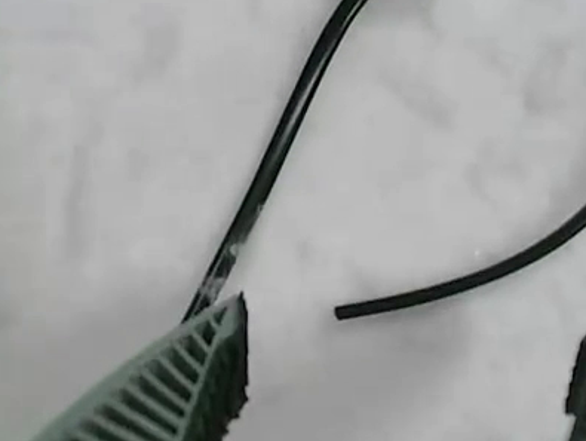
**Question:** the depth at pixel (465, 20)?
**Answer:** 5.9 inches or so.

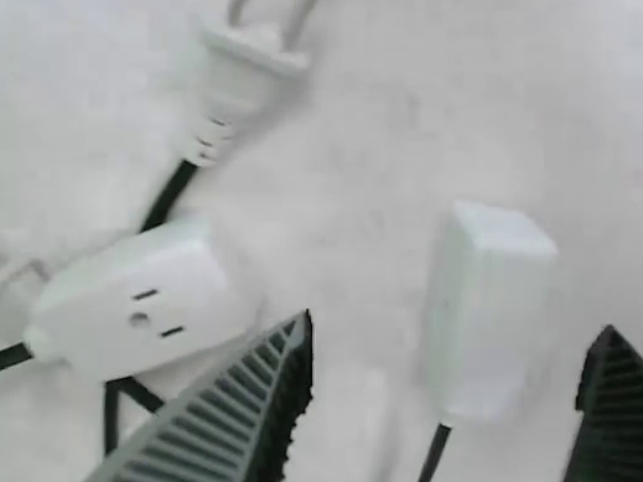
**Question:** the depth at the face-up socket at (136, 304)?
**Answer:** 5.0 inches or so.

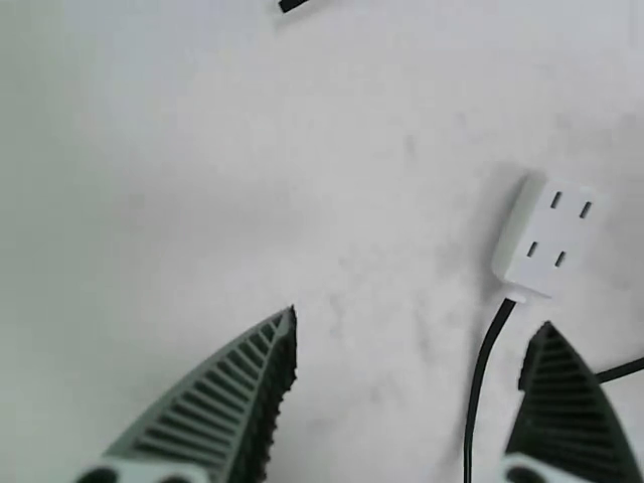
**Question:** the depth at the loose socket block at (544, 235)?
**Answer:** 7.1 inches or so.

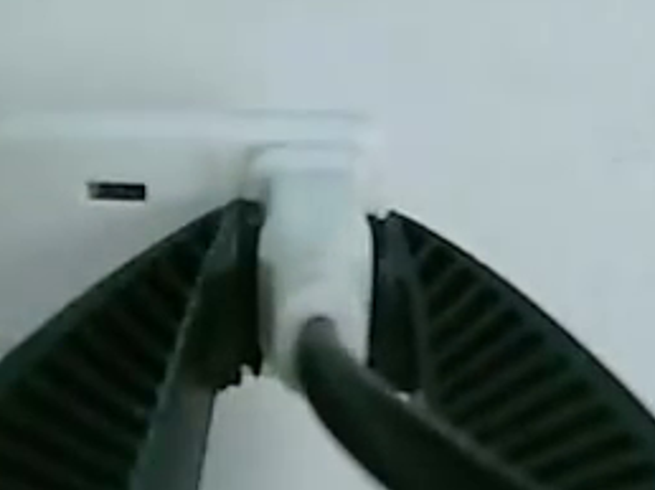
**Question:** the depth at the white socket block at (82, 227)?
**Answer:** 5.8 inches or so.

